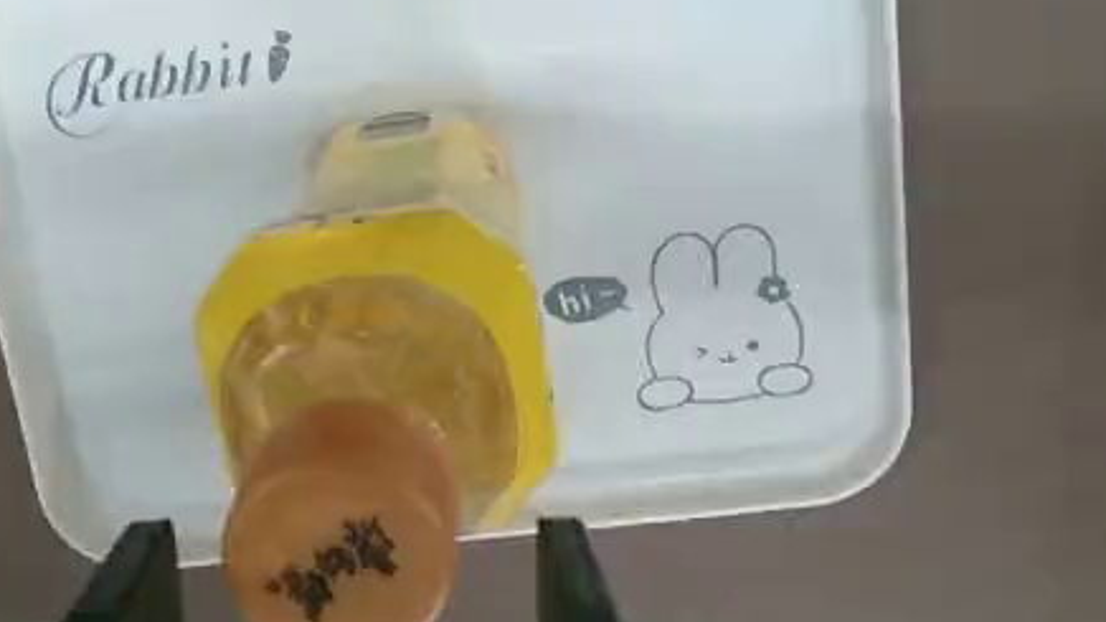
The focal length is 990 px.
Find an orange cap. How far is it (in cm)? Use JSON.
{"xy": [343, 521], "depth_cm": 11.8}
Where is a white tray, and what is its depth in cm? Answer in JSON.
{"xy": [663, 24], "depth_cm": 31.4}
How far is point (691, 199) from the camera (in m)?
0.327
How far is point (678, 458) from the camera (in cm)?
34.7
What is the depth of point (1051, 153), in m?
0.318
